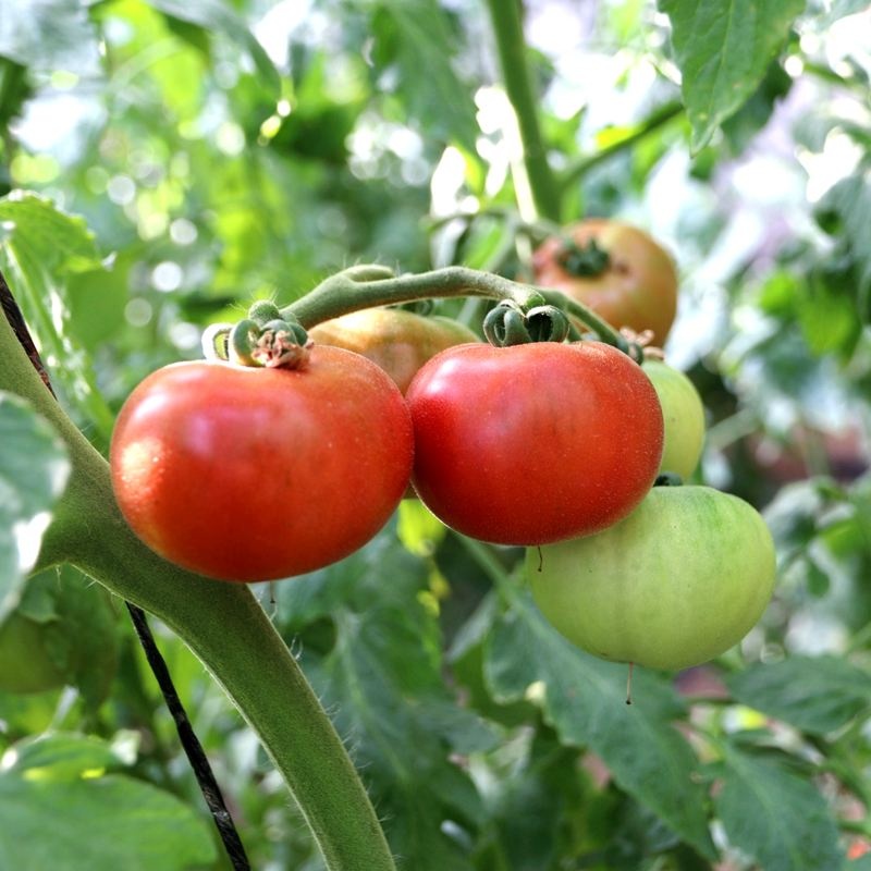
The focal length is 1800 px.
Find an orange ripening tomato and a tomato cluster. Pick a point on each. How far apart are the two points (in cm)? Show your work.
Orange ripening tomato: at (393, 339), depth ≈ 49.5 cm
Tomato cluster: at (459, 462), depth ≈ 44.3 cm
Gap across the image ≈ 3.7 cm
Depth gap = 49.5 - 44.3 = 5.2 cm
Distance = sqrt(gap across the image^2 + depth gap^2) = sqrt(3.7^2 + 5.2^2) = 6.4 cm
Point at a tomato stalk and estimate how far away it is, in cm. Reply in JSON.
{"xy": [428, 287], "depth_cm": 46.5}
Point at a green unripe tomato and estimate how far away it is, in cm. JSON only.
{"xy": [661, 580], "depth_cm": 47.2}
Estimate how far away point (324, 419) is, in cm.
41.5
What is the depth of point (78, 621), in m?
0.59
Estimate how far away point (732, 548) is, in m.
0.48
